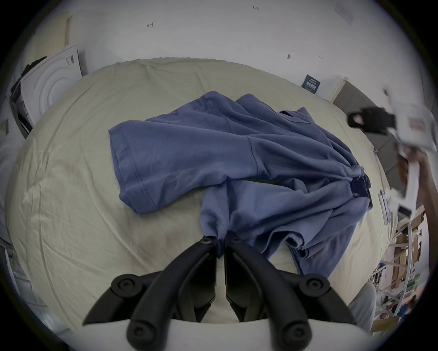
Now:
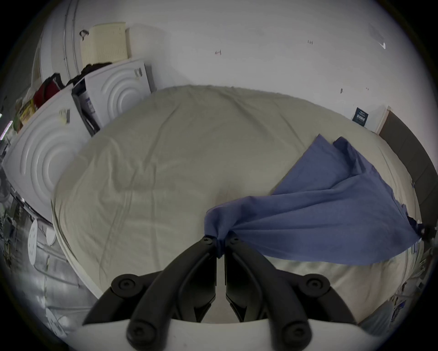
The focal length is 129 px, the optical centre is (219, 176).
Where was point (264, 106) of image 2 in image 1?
[180, 68]
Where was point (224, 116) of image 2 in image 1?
[124, 84]
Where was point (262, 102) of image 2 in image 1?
[182, 65]
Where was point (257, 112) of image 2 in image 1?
[165, 74]
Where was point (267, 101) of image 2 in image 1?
[189, 64]
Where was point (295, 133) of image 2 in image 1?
[204, 88]
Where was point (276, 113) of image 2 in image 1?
[190, 72]
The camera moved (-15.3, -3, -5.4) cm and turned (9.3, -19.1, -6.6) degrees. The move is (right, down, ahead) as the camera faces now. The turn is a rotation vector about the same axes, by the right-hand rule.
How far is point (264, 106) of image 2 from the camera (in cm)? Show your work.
In image 1: (180, 68)
Lens distortion: too large to triangulate
Estimated depth: about 45.7 cm
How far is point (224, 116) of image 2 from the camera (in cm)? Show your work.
In image 1: (124, 84)
Lens distortion: too large to triangulate
Estimated depth: about 38.7 cm
